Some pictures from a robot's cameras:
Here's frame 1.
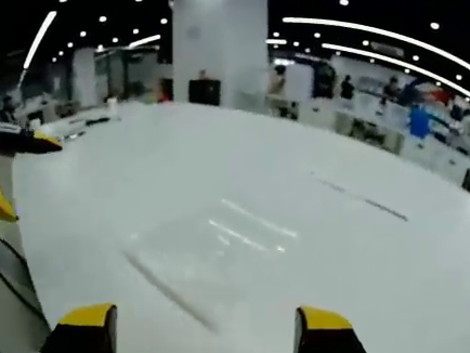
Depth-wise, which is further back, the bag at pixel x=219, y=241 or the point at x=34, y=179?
The point at x=34, y=179.
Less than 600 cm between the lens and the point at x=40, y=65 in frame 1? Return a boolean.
True
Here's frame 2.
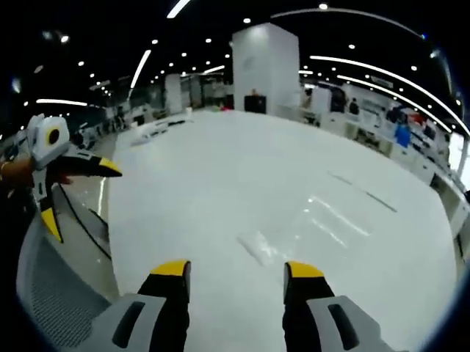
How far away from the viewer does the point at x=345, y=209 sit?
Roughly 28.4 cm.
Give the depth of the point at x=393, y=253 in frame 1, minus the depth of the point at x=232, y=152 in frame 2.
-22.9 cm.
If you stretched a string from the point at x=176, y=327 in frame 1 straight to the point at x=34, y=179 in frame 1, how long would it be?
Roughly 57.2 cm.
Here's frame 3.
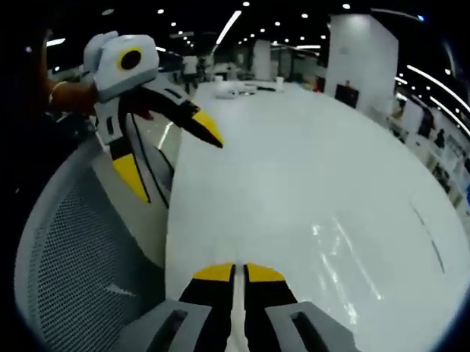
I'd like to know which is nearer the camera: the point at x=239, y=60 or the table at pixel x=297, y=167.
The table at pixel x=297, y=167.
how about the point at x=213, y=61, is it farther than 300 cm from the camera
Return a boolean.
True
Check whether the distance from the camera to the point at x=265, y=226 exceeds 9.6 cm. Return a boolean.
True
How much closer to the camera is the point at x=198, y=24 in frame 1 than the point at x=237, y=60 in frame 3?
145.8 cm.
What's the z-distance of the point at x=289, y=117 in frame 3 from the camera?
Roughly 57.2 cm.
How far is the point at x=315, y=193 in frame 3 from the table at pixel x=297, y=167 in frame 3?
Roughly 7.9 cm.
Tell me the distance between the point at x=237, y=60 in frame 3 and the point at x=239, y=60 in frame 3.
Roughly 4.5 cm.
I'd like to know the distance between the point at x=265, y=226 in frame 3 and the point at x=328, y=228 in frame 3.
Roughly 10.3 cm.
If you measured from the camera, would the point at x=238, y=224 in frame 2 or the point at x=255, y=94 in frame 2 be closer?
The point at x=238, y=224 in frame 2.
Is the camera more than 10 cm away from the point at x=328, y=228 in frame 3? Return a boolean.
True
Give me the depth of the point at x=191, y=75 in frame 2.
Roughly 394.7 cm.
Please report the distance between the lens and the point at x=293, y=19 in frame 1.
Roughly 412.3 cm.
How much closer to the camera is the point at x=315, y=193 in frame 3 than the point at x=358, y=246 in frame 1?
6.1 cm.
